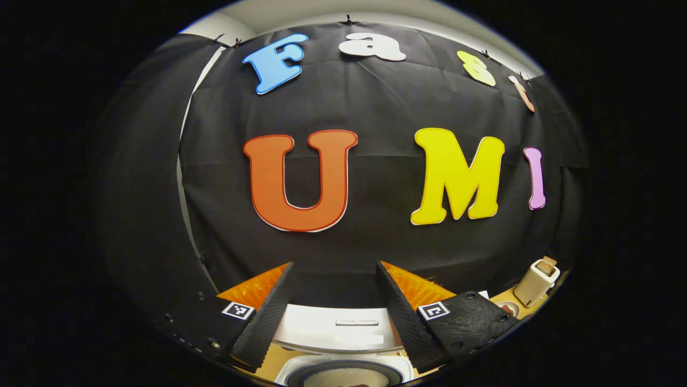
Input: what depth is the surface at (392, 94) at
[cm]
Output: Approx. 40.8 cm.
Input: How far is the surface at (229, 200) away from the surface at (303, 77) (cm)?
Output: Approx. 51.1 cm.
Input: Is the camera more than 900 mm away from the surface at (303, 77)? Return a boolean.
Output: False
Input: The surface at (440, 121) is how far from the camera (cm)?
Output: Approx. 40.7 cm.
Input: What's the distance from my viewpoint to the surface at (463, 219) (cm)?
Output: Approx. 44.1 cm.
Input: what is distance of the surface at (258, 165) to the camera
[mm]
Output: Approx. 449 mm.
